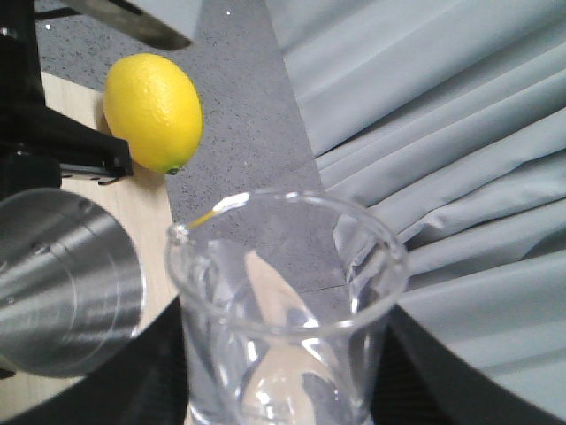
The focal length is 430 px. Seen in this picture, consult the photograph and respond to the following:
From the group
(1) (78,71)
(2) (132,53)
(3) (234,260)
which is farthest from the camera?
(2) (132,53)

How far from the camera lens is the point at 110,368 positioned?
79mm

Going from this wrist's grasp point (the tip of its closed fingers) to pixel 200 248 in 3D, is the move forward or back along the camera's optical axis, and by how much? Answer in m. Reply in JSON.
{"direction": "back", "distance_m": 0.019}

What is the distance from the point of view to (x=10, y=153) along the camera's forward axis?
14.2 centimetres

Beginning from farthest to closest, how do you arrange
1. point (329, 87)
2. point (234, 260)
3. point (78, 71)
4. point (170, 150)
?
point (329, 87), point (78, 71), point (170, 150), point (234, 260)

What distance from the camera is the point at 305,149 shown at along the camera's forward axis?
0.659 m

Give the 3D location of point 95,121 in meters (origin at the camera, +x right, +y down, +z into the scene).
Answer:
(-0.134, -0.057, 0.308)

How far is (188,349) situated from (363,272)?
0.160 feet

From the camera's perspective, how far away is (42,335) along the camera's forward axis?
0.376ft

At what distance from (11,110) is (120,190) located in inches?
6.37

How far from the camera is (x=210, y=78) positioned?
505mm

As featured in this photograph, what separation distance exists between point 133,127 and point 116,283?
18.3cm

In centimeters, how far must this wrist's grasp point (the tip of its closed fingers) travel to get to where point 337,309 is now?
1.4

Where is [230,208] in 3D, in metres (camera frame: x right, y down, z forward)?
(-0.014, 0.001, 0.107)

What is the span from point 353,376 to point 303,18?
715 millimetres

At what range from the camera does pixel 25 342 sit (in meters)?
0.109

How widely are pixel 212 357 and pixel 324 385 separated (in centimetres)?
2.5

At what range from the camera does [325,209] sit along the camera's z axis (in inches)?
4.19

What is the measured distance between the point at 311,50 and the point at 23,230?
2.178ft

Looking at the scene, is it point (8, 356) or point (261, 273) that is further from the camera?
point (261, 273)

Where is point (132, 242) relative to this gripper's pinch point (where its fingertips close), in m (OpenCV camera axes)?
(-0.046, -0.020, 0.012)

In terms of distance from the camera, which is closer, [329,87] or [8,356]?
[8,356]

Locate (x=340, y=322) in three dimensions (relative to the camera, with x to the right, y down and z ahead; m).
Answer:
(0.011, 0.023, 0.085)

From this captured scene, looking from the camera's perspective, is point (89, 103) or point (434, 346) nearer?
point (434, 346)

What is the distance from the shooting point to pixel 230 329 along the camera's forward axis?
0.074 metres

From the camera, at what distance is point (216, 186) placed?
1.416 feet

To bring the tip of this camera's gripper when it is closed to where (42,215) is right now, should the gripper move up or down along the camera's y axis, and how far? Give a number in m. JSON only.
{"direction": "up", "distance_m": 0.029}
